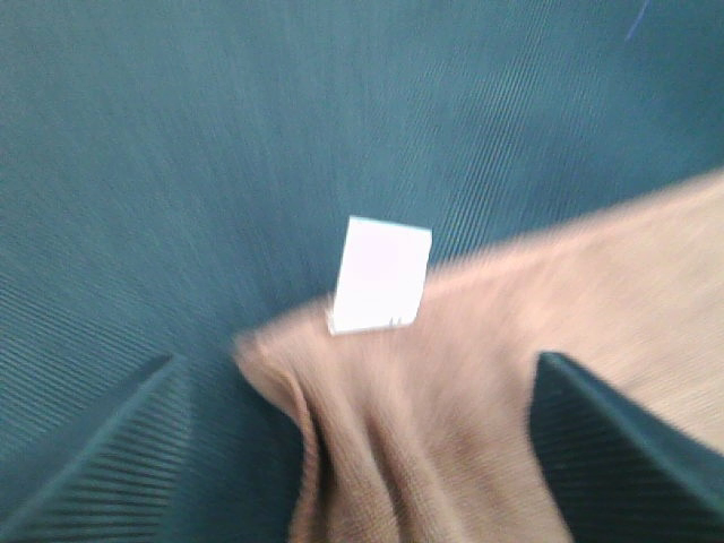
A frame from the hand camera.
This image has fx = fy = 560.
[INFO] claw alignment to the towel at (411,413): Right: 1 inch / down: 2 inches
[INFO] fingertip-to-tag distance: 4 inches
